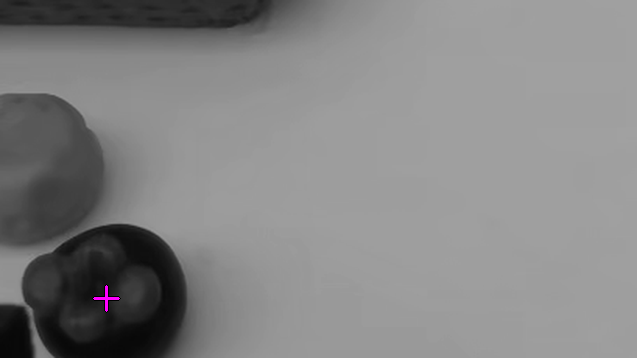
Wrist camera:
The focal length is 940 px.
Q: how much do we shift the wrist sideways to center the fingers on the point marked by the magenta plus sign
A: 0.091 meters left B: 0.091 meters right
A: A
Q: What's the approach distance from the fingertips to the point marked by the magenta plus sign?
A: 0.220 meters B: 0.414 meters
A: A
